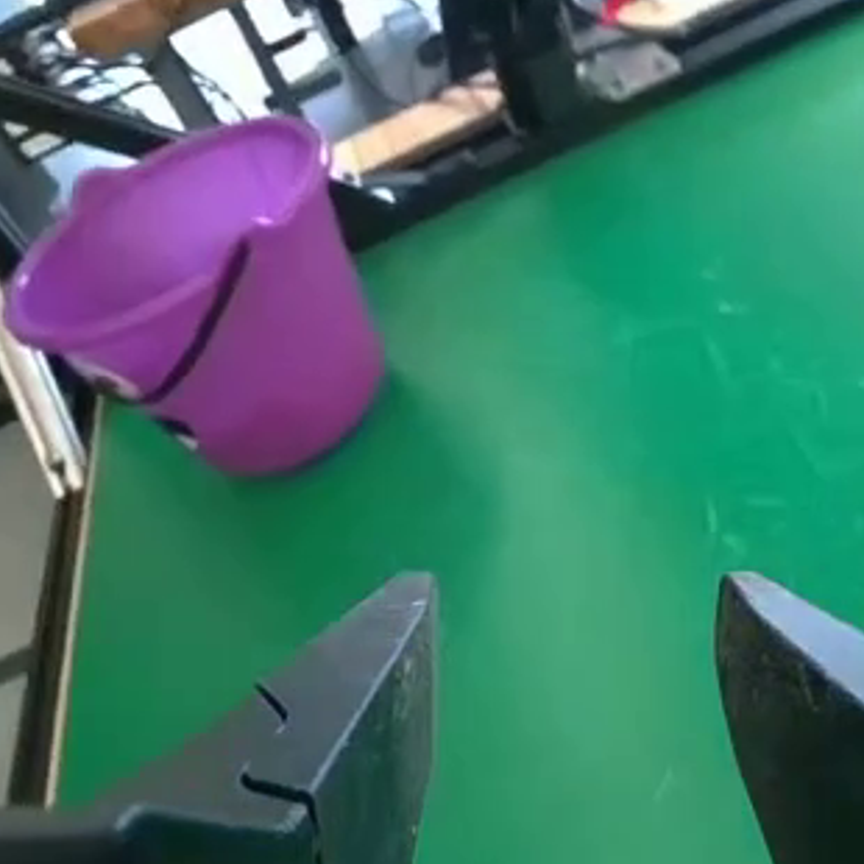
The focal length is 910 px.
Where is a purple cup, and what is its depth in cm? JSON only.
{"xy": [199, 305], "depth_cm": 36.9}
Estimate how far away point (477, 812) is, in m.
0.314
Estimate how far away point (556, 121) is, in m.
0.601
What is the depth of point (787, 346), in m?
0.414
